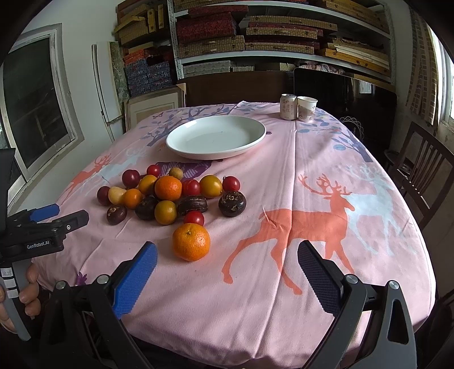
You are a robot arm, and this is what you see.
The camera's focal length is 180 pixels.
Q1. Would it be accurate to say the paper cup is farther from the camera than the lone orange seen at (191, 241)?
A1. yes

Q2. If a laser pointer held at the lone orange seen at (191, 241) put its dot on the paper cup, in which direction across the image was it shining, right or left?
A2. right

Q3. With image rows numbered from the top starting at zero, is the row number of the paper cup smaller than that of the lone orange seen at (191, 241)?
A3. yes

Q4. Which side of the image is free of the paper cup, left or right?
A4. left

